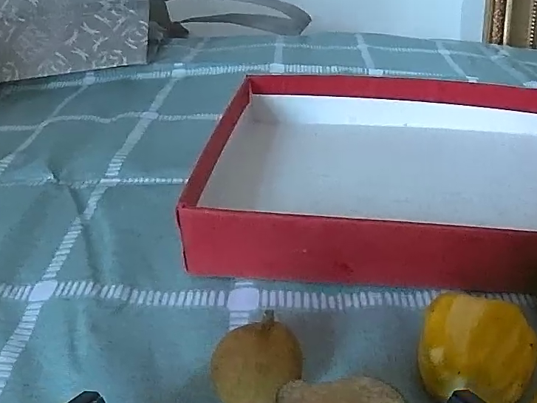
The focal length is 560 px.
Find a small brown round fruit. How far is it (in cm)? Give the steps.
Location: (255, 359)
Edges: (220, 399), (291, 331)
Apparent size = sqrt((291 - 220)**2 + (399 - 331)**2) = 98 px
Physical size ~ 3.2 cm
Depth = focal length * physical size / apparent size = 560 * 3.2 / 98 = 18.3 cm
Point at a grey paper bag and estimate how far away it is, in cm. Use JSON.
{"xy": [46, 15], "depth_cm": 46.4}
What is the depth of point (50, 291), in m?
0.230
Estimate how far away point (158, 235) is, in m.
0.267
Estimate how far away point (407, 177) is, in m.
0.308
